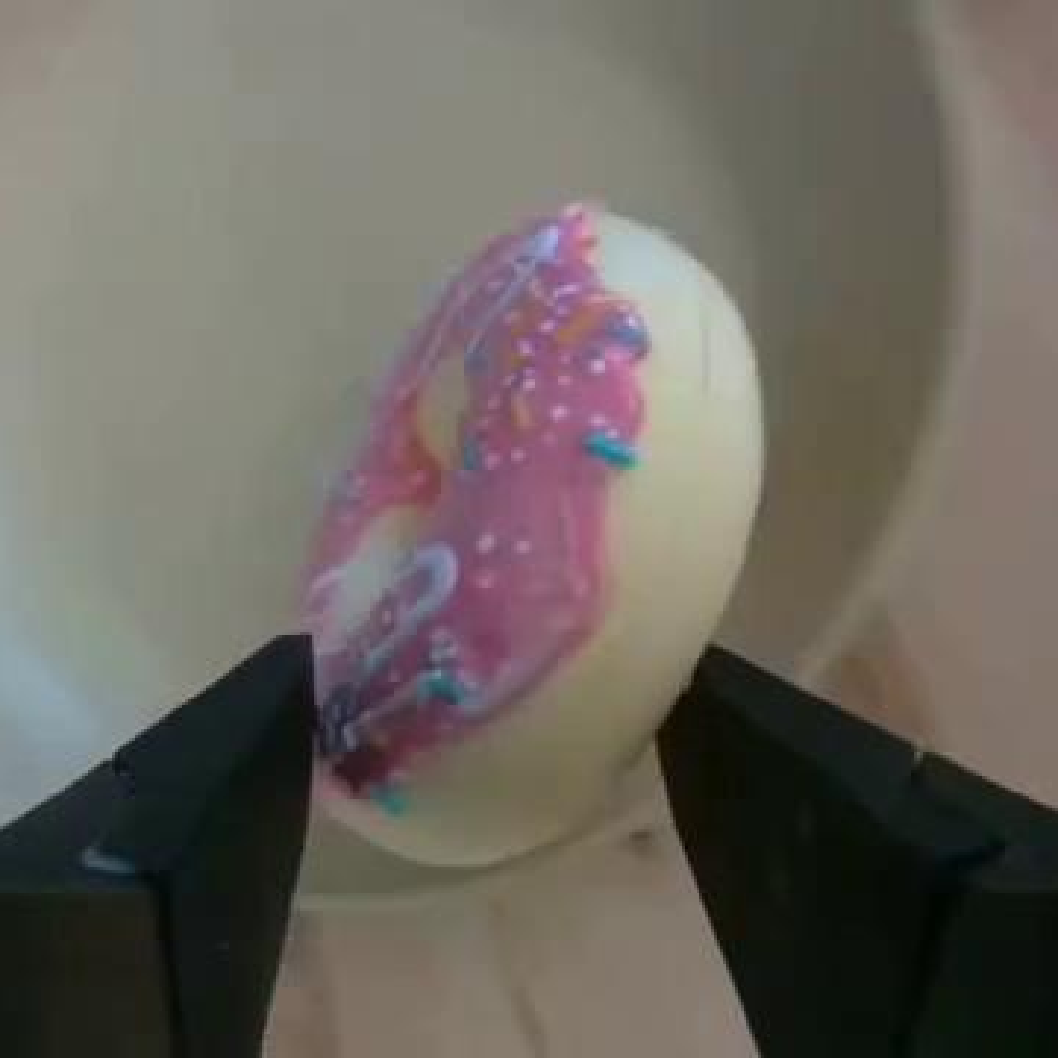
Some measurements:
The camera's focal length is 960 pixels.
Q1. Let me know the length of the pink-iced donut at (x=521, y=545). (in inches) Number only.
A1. 2.7

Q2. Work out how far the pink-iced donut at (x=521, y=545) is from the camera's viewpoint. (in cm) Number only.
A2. 8.5

